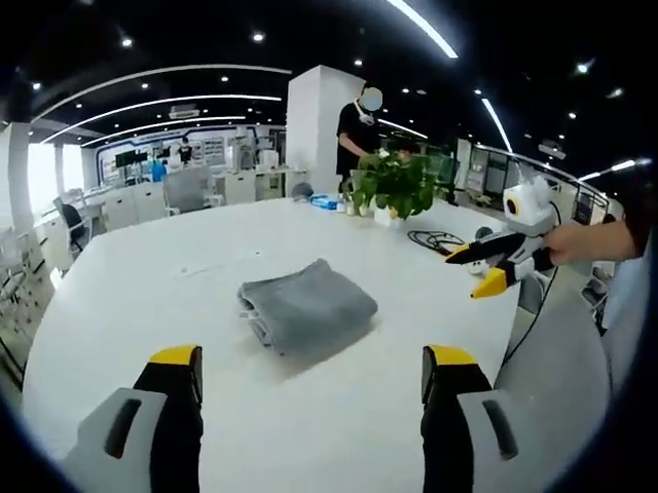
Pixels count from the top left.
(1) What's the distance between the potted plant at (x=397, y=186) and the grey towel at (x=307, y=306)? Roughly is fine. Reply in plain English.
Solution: It's about 59 cm.
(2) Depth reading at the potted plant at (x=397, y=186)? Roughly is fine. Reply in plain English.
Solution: Looks like 72 cm.
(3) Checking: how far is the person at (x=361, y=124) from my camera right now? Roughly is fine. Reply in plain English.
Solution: Maybe 156 cm.
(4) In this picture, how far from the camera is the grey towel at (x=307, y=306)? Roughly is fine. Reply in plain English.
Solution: I'd estimate 31 cm.
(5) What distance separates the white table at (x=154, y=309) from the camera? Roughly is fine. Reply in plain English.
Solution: I'd estimate 32 cm.
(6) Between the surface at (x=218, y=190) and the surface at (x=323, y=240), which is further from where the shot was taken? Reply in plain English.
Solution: The surface at (x=218, y=190) is the farther one.
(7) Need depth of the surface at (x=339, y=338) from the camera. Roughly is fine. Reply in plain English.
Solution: The depth is 31 cm.
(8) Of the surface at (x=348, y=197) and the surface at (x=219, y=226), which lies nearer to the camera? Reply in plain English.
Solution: Should be the surface at (x=219, y=226).
